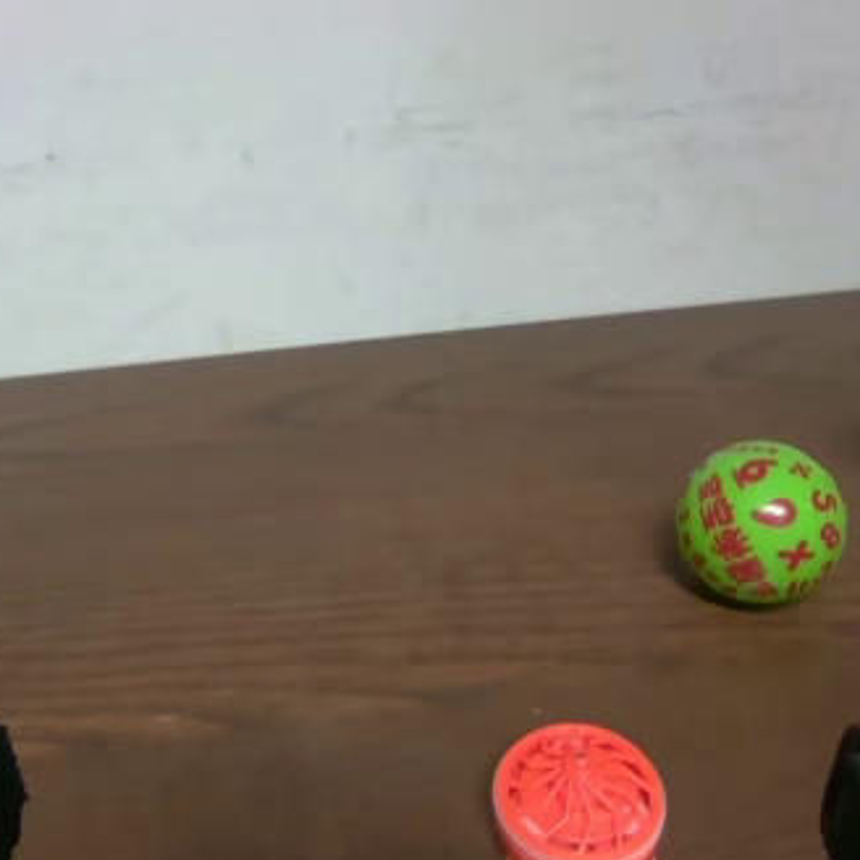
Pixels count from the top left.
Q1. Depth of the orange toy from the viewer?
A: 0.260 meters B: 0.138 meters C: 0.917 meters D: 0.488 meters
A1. A

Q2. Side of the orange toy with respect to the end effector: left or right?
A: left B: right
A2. B

